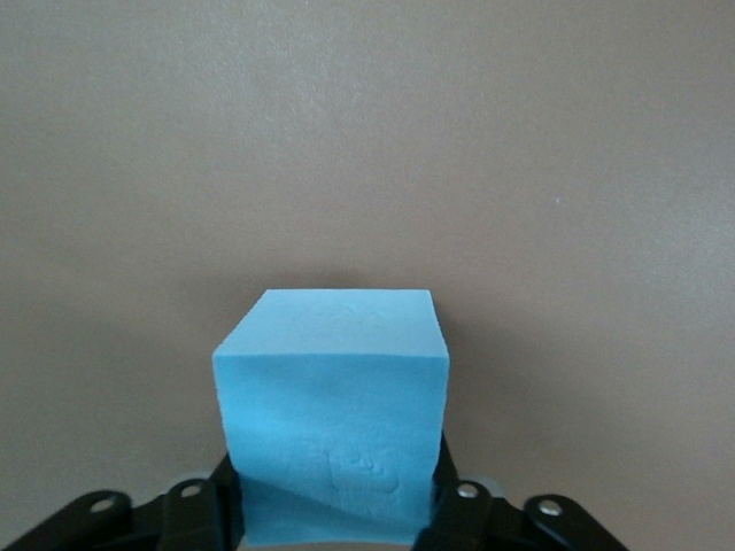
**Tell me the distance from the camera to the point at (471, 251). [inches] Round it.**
8

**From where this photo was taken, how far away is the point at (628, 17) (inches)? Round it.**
7

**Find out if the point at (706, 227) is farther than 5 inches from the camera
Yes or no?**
Yes

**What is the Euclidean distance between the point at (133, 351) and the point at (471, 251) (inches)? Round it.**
6

